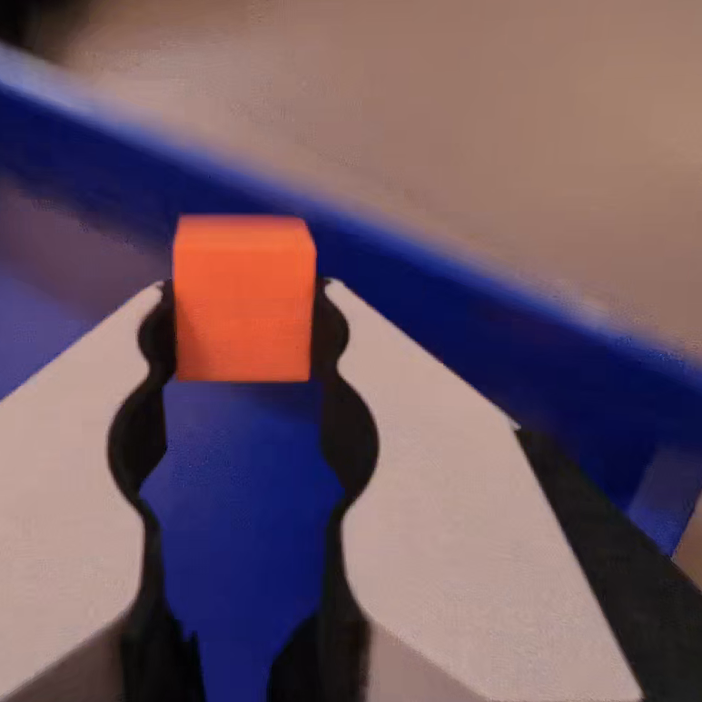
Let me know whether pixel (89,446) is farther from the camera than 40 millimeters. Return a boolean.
True
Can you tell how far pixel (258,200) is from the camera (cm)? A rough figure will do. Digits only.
15
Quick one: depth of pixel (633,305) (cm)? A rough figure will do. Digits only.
25
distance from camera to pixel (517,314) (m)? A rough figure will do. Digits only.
0.15
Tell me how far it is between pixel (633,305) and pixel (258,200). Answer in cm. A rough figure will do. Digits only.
15
